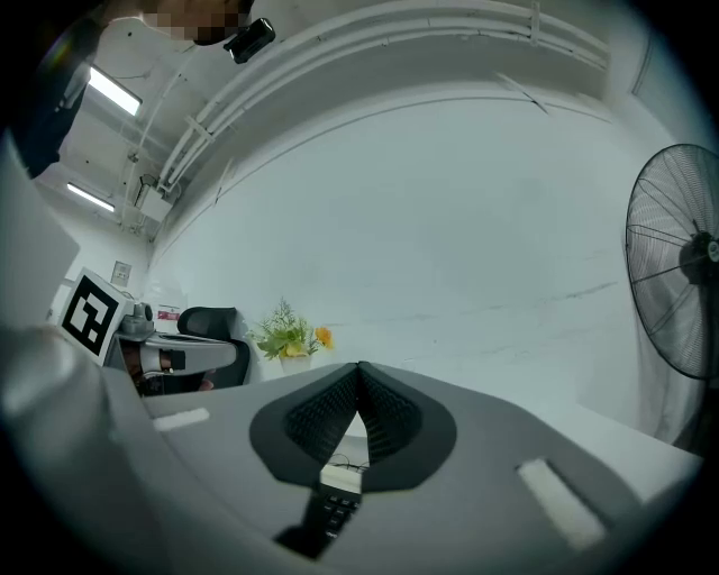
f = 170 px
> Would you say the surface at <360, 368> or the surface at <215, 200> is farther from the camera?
The surface at <215, 200> is the farther one.
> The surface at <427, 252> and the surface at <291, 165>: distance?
Roughly 91.2 cm.
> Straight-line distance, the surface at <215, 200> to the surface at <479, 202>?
Just about 191.7 cm.
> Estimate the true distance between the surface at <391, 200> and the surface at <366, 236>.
The distance is about 15.5 cm.
